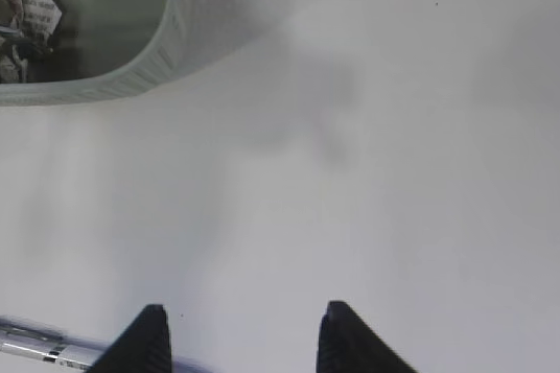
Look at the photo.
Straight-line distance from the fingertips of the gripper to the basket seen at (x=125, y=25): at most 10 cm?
No.
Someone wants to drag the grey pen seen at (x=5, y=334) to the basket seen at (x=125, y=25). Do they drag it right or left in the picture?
Right.
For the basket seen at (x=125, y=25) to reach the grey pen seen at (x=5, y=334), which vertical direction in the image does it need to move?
Down.
